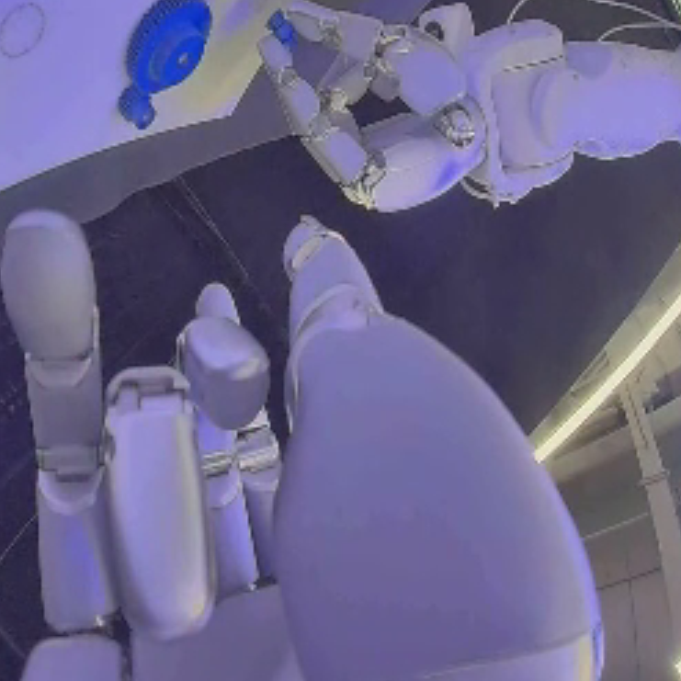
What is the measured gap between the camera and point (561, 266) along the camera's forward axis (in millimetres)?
904

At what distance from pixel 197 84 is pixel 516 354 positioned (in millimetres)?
980

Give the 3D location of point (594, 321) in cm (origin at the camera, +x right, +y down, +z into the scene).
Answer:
(75.3, -5.2, 96.0)

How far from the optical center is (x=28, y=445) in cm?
51.6

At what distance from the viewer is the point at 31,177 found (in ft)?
0.592

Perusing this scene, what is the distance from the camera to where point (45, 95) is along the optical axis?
0.148m

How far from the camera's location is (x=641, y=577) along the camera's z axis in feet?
5.903

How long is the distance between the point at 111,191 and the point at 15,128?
14.3cm

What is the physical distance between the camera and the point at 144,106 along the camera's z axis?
0.209 m

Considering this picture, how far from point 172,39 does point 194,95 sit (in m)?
0.106

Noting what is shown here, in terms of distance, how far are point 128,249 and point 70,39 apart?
692 mm

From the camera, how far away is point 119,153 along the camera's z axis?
0.253 meters

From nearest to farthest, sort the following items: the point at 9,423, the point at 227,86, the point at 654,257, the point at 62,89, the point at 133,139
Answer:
the point at 62,89, the point at 133,139, the point at 227,86, the point at 9,423, the point at 654,257

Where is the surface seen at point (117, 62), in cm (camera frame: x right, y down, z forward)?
(-13.4, -13.8, 17.8)

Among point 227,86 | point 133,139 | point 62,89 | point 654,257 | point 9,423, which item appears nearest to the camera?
point 62,89

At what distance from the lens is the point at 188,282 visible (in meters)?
0.853

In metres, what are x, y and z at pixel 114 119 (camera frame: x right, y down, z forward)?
(-0.157, -0.126, 0.215)

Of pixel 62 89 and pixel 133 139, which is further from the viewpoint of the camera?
pixel 133 139

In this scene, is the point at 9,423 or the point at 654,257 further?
the point at 654,257

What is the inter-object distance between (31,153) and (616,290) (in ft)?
4.049

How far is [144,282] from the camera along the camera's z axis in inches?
30.00

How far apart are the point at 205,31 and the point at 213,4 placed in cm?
2.6
